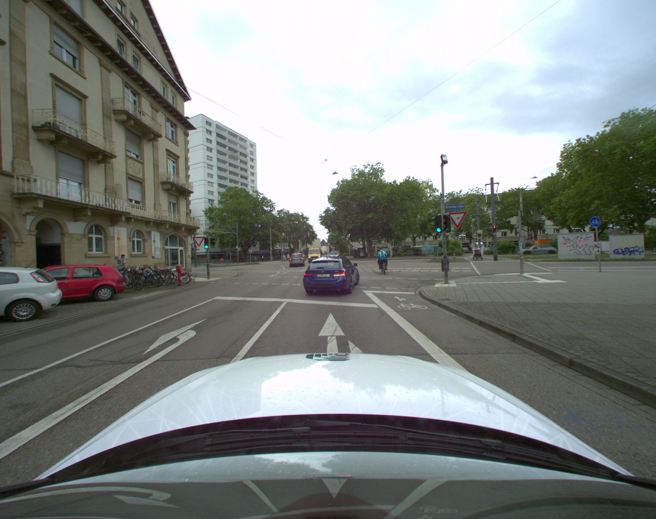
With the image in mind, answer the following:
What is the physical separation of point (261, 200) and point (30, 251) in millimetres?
64225

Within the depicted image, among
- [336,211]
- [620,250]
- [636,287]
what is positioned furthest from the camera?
[336,211]

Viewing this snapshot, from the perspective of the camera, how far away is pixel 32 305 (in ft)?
24.6

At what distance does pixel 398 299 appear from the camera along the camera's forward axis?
345 inches

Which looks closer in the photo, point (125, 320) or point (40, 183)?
point (125, 320)

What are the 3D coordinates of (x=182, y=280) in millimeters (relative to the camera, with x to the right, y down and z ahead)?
(-8447, 1170, 15302)

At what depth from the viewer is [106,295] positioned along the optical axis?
10359mm

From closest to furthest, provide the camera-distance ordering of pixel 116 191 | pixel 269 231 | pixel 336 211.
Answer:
pixel 116 191 → pixel 336 211 → pixel 269 231

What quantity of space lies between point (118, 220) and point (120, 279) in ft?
30.9

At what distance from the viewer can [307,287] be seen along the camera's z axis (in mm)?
9880

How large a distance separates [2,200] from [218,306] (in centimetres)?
1213

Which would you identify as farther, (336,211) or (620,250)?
(336,211)

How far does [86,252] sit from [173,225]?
30.1ft

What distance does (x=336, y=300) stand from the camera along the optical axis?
8.94m

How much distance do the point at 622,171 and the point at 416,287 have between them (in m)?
47.5

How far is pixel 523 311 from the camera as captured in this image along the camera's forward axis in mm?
6037

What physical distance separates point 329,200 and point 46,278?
170 feet

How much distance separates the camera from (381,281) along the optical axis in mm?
14316

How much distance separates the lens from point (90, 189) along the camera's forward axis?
16160 mm

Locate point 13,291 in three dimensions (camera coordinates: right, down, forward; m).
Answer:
(-8.70, 0.85, 7.23)

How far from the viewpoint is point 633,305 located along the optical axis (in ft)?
19.3

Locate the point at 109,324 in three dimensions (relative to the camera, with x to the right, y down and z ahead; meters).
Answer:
(-5.67, 1.65, 6.86)

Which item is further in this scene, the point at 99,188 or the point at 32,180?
the point at 99,188
